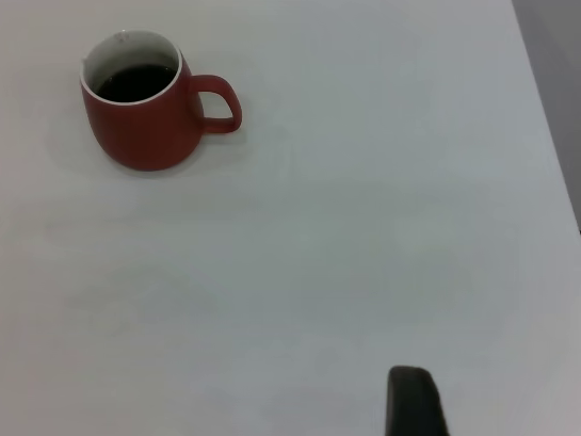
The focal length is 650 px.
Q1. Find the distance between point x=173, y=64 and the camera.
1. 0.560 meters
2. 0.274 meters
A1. 1.

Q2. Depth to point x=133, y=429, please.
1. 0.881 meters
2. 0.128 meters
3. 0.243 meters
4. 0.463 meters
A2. 4.

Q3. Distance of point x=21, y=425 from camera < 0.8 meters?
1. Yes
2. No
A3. 1.

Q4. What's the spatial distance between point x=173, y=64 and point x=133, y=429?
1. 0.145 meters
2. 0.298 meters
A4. 2.

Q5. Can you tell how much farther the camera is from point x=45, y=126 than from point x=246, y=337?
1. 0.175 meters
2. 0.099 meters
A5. 2.

